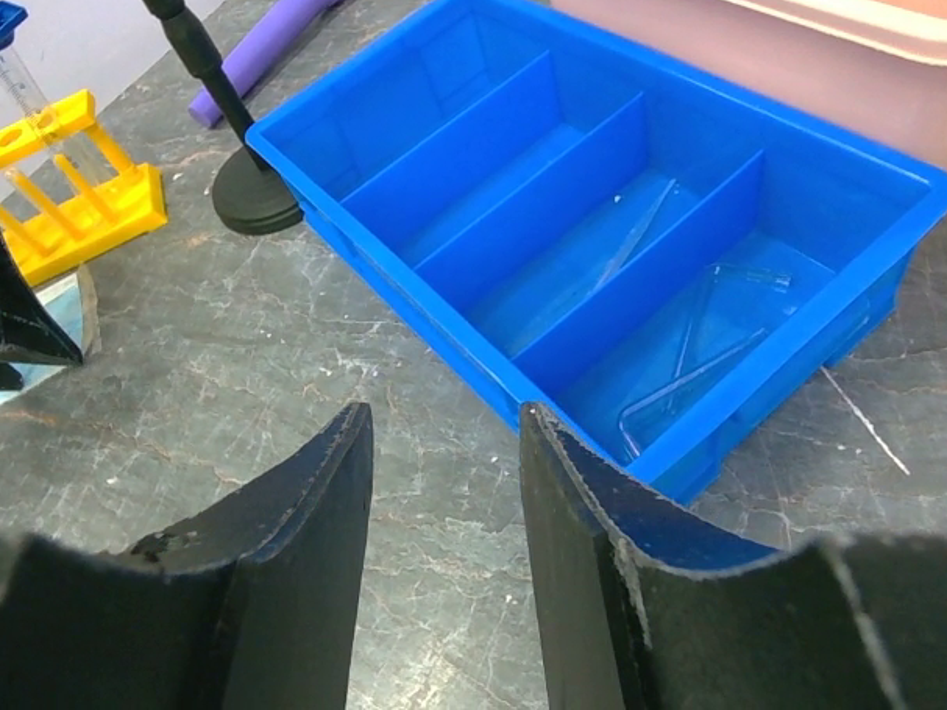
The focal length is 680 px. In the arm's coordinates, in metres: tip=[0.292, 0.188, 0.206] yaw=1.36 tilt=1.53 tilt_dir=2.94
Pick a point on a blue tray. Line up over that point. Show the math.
Blue tray: at (663, 320)
Spot straight below the gripper: (562, 627)
Offset right in the image ≈ 0.072 m
Offset up in the image ≈ 0.154 m
Image right, in the arm's axes = (cos(yaw), sin(yaw)) = (cos(1.36), sin(1.36)) = (0.209, 0.978)
Image up, in the arm's axes = (-sin(yaw), cos(yaw)) = (-0.978, 0.209)
Move = offset right * image right + offset up * image up = 0.072 * (0.209, 0.978) + 0.154 * (-0.978, 0.209) = (-0.136, 0.103) m
Target = tip + move = (0.292, 0.188) + (-0.136, 0.103) = (0.156, 0.291) m
Length of the move = sqrt((-0.136)^2 + 0.103^2) = 0.171 m
Lined up before the move (within 0.02 m)? 0.171 >= 0.02, so no
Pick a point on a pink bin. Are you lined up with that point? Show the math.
Pink bin: at (921, 50)
Spot straight below the gripper: (562, 627)
Offset right in the image ≈ 0.170 m
Offset up in the image ≈ 0.157 m
Image right, in the arm's axes = (cos(yaw), sin(yaw)) = (cos(1.36), sin(1.36)) = (0.209, 0.978)
Image up, in the arm's axes = (-sin(yaw), cos(yaw)) = (-0.978, 0.209)
Move = offset right * image right + offset up * image up = 0.170 * (0.209, 0.978) + 0.157 * (-0.978, 0.209) = (-0.118, 0.199) m
Target = tip + move = (0.292, 0.188) + (-0.118, 0.199) = (0.174, 0.387) m
Length of the move = sqrt((-0.118)^2 + 0.199^2) = 0.231 m
Lined up (within 0.02 m)? 0.231 >= 0.02, so no
